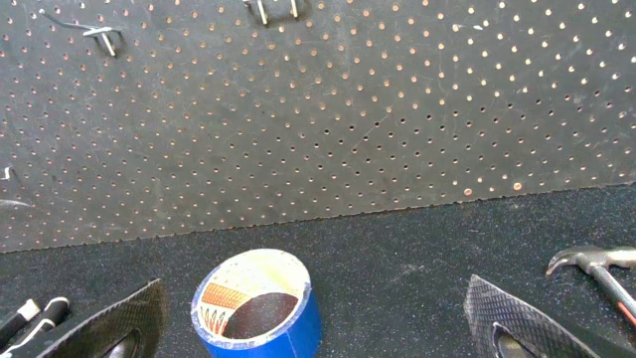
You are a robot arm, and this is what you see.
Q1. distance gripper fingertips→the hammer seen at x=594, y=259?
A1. 271 mm

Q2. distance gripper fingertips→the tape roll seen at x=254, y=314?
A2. 201 mm

